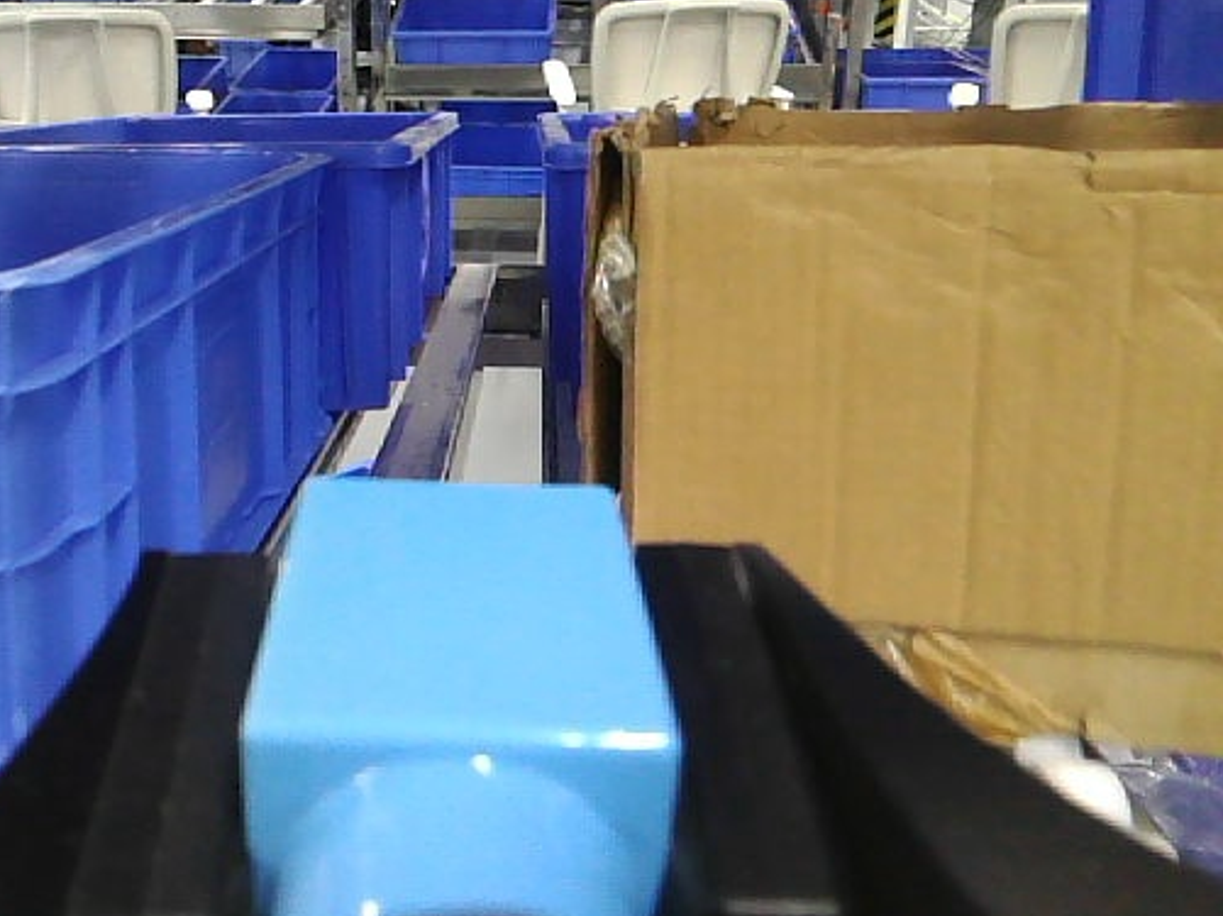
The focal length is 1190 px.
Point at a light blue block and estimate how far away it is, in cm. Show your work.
Location: (462, 748)
Edges: (247, 705), (670, 705)
Span in the image = 670 - 247 = 423 px
Real span ≈ 2.9 cm
Depth = focal length × real span / span in the image = 1190 × 2.9 / 423 = 8.2 cm
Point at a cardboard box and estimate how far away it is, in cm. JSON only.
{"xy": [923, 370], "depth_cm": 38.9}
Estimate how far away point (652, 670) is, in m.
0.087
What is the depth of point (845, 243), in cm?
38.6
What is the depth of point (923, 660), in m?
0.410
